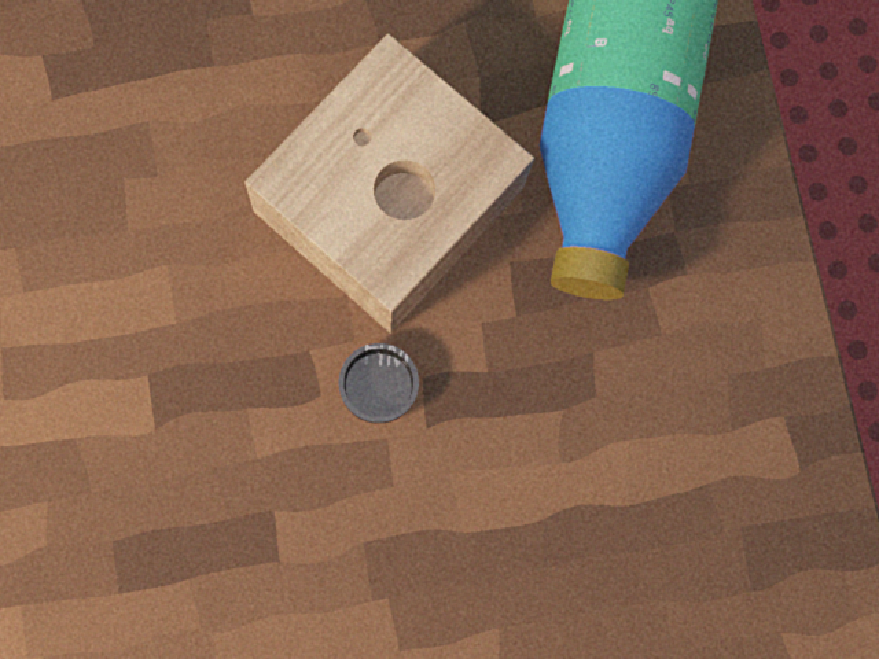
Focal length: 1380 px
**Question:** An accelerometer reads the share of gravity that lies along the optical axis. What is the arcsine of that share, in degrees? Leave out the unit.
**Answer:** 79

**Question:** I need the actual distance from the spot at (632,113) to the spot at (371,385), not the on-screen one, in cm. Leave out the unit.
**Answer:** 15

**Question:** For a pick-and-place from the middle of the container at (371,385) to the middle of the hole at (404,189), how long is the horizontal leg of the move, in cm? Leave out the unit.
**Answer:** 7

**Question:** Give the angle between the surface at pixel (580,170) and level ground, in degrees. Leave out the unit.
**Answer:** 42

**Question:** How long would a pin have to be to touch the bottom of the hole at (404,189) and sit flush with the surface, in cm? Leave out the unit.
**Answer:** 2

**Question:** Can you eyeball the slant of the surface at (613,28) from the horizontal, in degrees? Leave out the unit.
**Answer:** 24

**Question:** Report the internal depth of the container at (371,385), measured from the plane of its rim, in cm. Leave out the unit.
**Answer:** 1

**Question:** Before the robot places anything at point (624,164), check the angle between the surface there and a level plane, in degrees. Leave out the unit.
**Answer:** 26

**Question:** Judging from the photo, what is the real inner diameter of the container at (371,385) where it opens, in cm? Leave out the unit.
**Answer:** 3

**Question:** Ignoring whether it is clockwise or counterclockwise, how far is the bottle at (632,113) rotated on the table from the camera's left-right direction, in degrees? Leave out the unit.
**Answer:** 78

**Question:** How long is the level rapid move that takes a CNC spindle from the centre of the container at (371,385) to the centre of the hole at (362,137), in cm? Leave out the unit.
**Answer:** 10

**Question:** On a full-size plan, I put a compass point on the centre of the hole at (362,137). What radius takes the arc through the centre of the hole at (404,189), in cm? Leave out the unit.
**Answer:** 3

